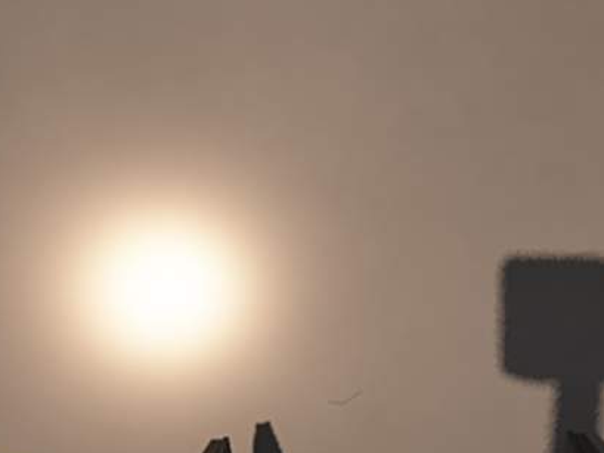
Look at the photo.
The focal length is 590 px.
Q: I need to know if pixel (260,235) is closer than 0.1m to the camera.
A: no
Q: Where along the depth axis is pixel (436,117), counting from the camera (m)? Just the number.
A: 0.195
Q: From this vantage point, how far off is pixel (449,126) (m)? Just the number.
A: 0.195
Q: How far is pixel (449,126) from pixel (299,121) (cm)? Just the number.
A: 5.0
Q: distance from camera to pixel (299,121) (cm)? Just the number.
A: 19.8
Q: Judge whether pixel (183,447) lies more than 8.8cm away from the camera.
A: yes
